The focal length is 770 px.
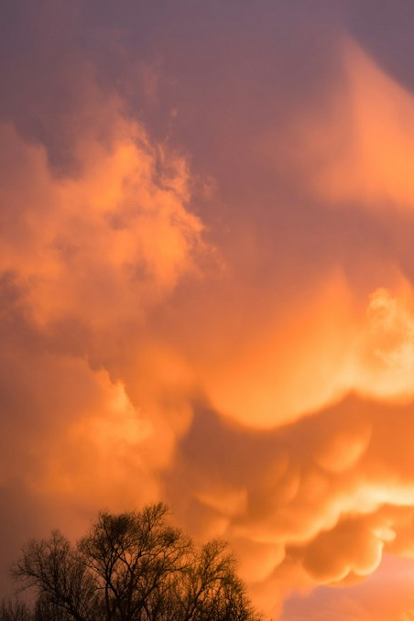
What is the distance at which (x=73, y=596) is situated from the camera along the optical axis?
5552cm

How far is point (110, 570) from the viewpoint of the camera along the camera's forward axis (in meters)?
56.3

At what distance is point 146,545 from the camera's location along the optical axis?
5698cm

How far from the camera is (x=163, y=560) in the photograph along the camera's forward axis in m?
56.6

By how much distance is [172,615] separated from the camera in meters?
59.6

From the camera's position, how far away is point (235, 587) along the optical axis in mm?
69485

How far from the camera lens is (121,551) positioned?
56593 mm

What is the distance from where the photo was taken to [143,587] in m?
56.1
